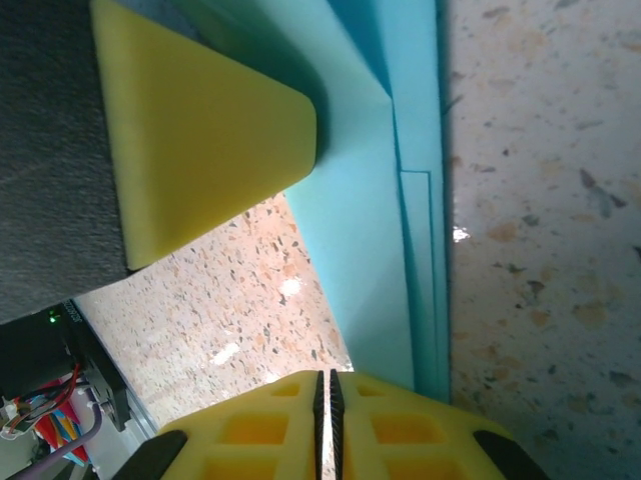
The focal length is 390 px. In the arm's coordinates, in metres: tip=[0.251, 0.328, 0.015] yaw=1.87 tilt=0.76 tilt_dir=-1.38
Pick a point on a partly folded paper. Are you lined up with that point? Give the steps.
Partly folded paper: at (381, 251)
Where the gripper would land if lowered vertically: (350, 371)
Offset right in the picture ≈ 0.010 m
Offset up in the picture ≈ 0.037 m
Picture right, in the arm's axes = (cos(yaw), sin(yaw)) = (cos(1.87), sin(1.87)) = (-0.295, 0.956)
Picture up, in the arm's axes = (-sin(yaw), cos(yaw)) = (-0.956, -0.295)
Move = offset right × picture right + offset up × picture up = 0.010 × (-0.295, 0.956) + 0.037 × (-0.956, -0.295) = (-0.038, -0.001) m
Target = tip + move = (0.251, 0.328) + (-0.038, -0.001) = (0.213, 0.327) m
Length of the move = √((-0.038)² + (-0.001)²) = 0.038 m
Lined up (within 0.02 m)? 0.038 ≥ 0.02, so no
